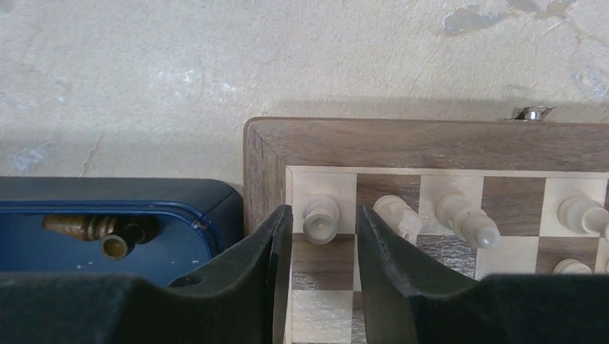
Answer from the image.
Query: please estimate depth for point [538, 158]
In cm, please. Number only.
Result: 16.5
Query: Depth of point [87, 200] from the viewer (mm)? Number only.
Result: 151
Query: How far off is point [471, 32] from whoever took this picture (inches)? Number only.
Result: 7.1
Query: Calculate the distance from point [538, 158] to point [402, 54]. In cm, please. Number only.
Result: 8.4
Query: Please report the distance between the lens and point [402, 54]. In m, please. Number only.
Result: 0.185
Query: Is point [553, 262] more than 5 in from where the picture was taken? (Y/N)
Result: Y
